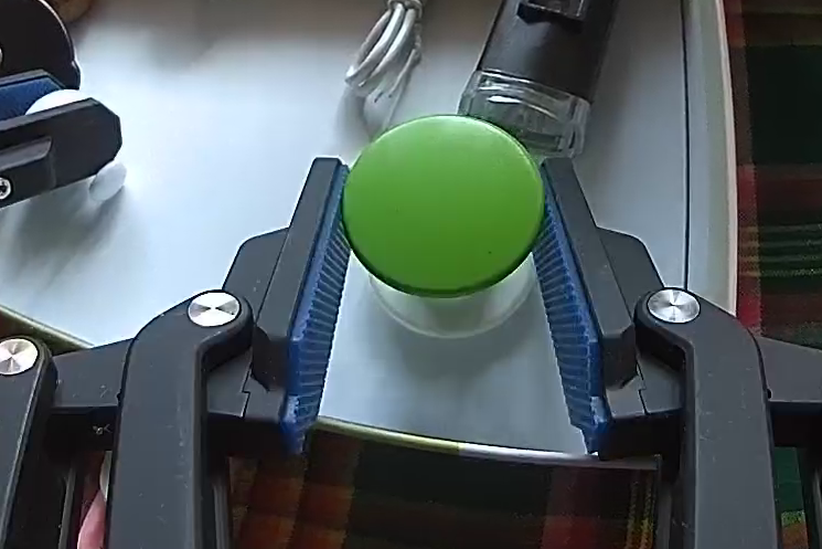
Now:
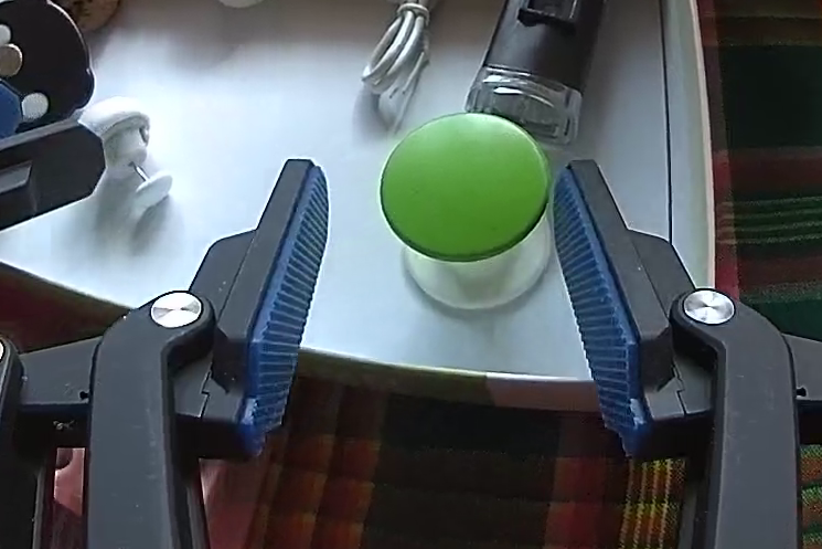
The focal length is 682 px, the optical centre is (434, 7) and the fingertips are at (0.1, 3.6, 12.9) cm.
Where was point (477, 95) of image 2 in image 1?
[469, 102]
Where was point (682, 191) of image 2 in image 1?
[701, 214]
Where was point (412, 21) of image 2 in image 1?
[402, 14]
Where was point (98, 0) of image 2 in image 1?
out of view
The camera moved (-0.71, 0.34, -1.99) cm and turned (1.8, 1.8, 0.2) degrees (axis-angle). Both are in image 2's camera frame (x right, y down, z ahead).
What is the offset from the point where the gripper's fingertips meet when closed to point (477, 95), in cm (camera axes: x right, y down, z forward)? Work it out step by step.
In image 1: (469, 102)
Lens distortion: small
Without the rotation = (469, 102) rotated by (-1.8, -1.8, -0.2) degrees = (448, 124)
Parallax in x = 448 - 477 = -29 px
Pixels from centre = 448 - 434 = 14 px
Depth = (focal length * move right - pixels from centre * move ahead) / parallax = (682 * (-0.71) - 14 * (-1.99)) / (-29) = (-484.22 - (-27.86)) / (-29) = -456.36 / (-29) = 15.7 cm
Right of the camera = (x - centre x) * depth / focal length = (477 - 434) * 15.7 / 682 = 1.0 cm
Down from the camera = (y - centre y) * depth / focal length = (95 - 7) * 15.7 / 682 = 2.0 cm
From the fingertips = (right, down, depth) - fingertips = (1.0, 2.0, 15.7) - (0.1, 3.6, 12.9) = (0.9, -1.6, 2.8) cm
Would closing now pinch that exact spot? no
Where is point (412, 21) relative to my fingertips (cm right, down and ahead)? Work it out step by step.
In image 1: (402, 14)
Lens distortion: small
Without the rotation = (402, 14) rotated by (-1.8, -1.8, -0.2) degrees = (381, 36)
Parallax in x = 381 - 412 = -31 px
Pixels from centre = 381 - 434 = -53 px
Depth = (focal length * move right - pixels from centre * move ahead) / parallax = (682 * (-0.71) - (-53) * (-1.99)) / (-31) = (-484.22 - 105.47) / (-31) = -589.69 / (-31) = 19.0 cm
Right of the camera = (x - centre x) * depth / focal length = (412 - 434) * 19.0 / 682 = -0.6 cm
Down from the camera = (y - centre y) * depth / focal length = (21 - 7) * 19.0 / 682 = 0.4 cm
From the fingertips = (right, down, depth) - fingertips = (-0.6, 0.4, 19.0) - (0.1, 3.6, 12.9) = (-0.7, -3.2, 6.1) cm
Would closing now pinch that exact spot? no
